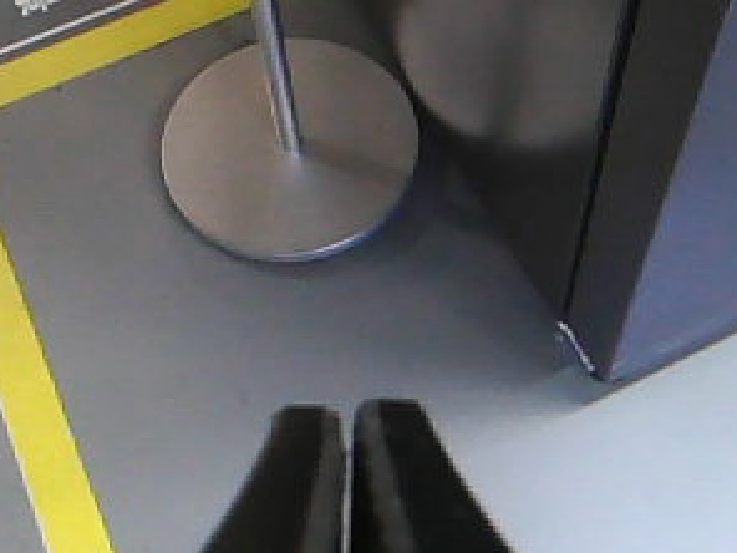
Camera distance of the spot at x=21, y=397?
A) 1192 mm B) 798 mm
A) 1192 mm
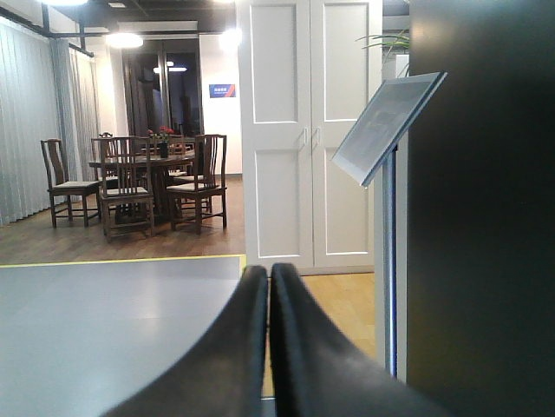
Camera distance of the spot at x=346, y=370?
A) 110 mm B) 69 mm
B) 69 mm
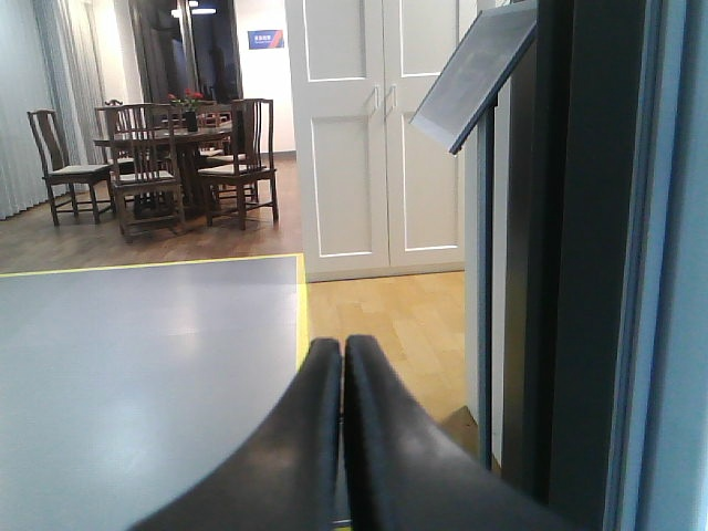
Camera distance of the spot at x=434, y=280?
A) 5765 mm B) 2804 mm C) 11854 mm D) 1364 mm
B) 2804 mm
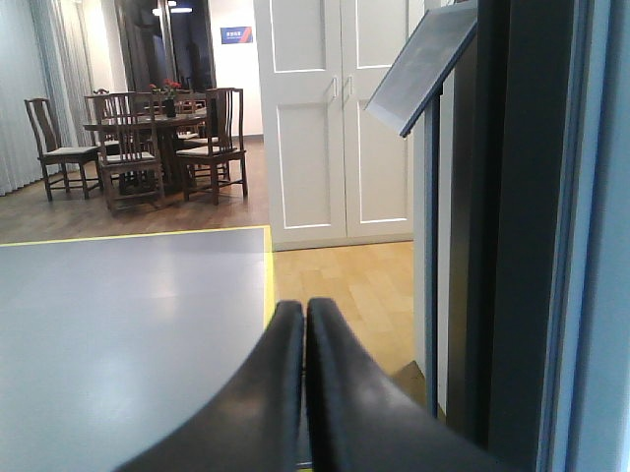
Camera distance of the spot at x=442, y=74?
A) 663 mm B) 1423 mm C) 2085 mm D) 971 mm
A) 663 mm
